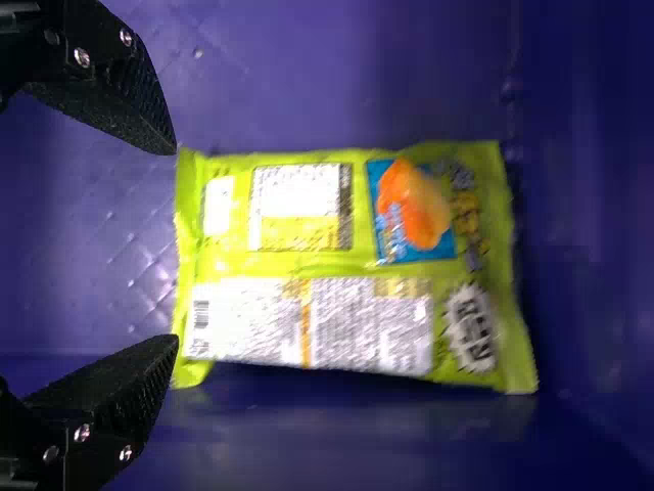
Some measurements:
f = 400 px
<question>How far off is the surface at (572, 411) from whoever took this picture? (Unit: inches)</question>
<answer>It's roughly 8.3 inches from the lens.</answer>
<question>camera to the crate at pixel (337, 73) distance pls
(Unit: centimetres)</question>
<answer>It's 30.0 centimetres away.</answer>
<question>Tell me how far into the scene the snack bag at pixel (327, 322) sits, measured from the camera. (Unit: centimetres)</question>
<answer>Looks like 24.0 centimetres.</answer>
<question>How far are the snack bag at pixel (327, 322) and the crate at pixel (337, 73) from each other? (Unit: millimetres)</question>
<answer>Approximately 185 millimetres.</answer>
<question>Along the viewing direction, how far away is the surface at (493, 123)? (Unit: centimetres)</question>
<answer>Around 28.2 centimetres.</answer>
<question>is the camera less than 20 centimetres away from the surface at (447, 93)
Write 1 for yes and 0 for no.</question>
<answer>0</answer>
